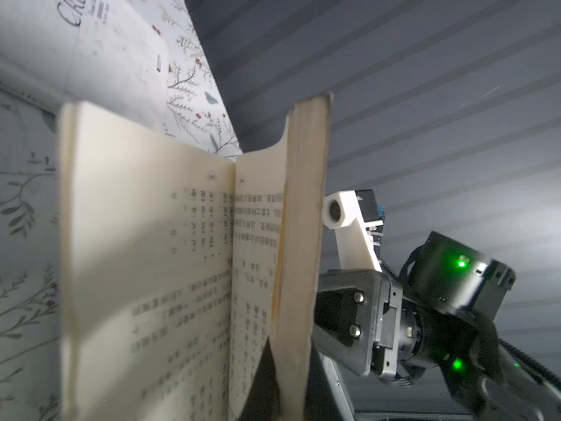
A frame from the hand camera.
[request] does the point at [540, 296] exceed 17 cm in distance from the camera
(yes/no)
[reply] Yes
[request] Give the depth of the point at [446, 71] relative to the camera.
[reply] 35.0 cm
[request] Is distance camera to the point at [521, 338] smaller than 70 cm? (yes/no)
[reply] Yes
[request] Which sits further from the lens, the point at [493, 138] or the point at [34, 103]?
[reply] The point at [493, 138]
[request] I need the actual distance from the point at [521, 338] to the point at [540, 296], not the on-screen one.
[reply] 8.8 cm
[request] Checking: how far is the point at [312, 44] from my camera right now?
[reply] 40.0 cm
